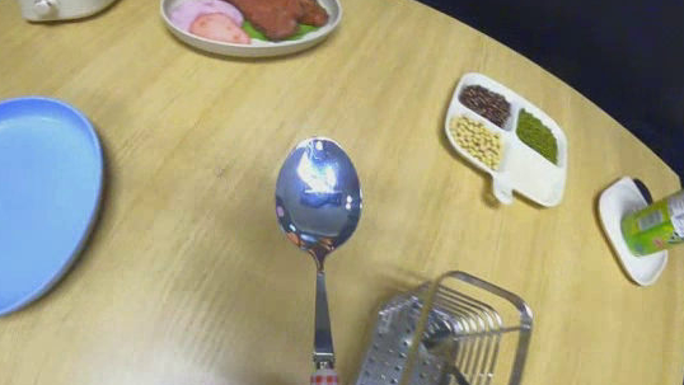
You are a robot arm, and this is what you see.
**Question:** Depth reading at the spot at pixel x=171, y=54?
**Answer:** That's 40.0 centimeters.

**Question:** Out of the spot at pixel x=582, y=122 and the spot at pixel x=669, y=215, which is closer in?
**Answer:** The nearer one is the spot at pixel x=669, y=215.

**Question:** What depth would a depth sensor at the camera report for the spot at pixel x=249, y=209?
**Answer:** Looks like 32.4 centimeters.

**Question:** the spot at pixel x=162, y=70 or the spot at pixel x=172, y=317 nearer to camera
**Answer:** The spot at pixel x=172, y=317 is closer to the camera.

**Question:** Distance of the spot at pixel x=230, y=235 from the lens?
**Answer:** It's 30.8 centimeters away.

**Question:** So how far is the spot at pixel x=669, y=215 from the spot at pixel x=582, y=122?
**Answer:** About 21.0 centimeters.

